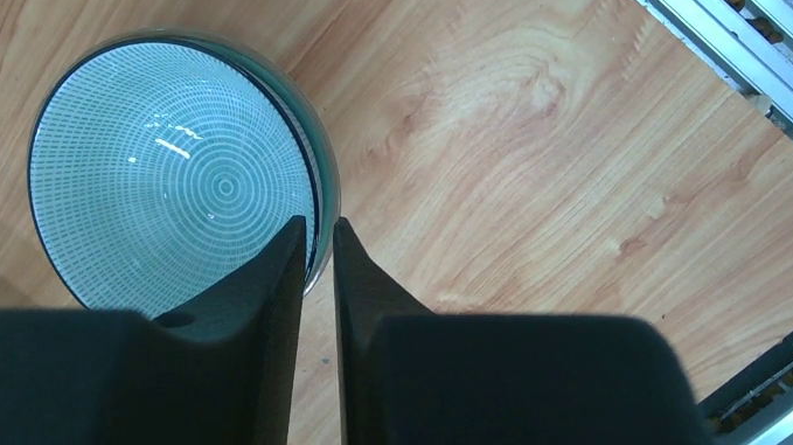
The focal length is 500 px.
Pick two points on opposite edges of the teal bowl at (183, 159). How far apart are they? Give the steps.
True size ≈ 11.2 cm
Opposite edges: (29, 194), (328, 144)
Apparent size = √((328 - 29)² + (194 - 144)²) = 303 px
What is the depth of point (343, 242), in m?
0.118
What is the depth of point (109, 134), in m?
0.193
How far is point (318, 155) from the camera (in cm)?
17.2
